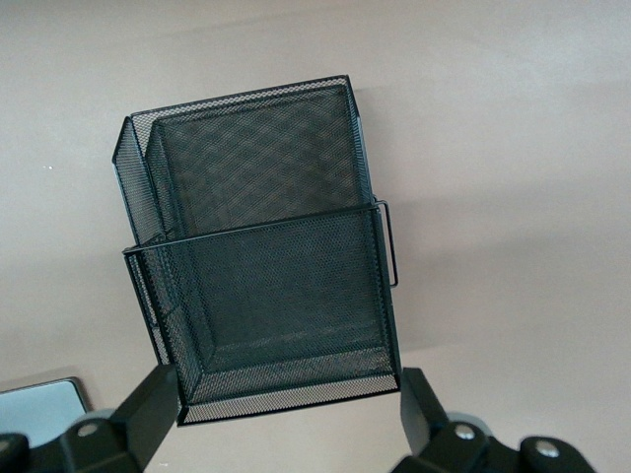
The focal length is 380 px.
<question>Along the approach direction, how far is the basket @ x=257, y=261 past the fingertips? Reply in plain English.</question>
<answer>Along the tool axis, the basket @ x=257, y=261 sits beyond the tool tip by 35.8 centimeters.</answer>
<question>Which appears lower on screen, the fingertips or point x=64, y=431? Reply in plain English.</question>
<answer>Point x=64, y=431 is lower in the frame.</answer>
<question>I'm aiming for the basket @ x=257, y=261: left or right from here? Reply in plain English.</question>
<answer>The side of the gripper that the basket @ x=257, y=261 is on is the left.</answer>
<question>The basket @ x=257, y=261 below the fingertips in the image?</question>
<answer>No.</answer>
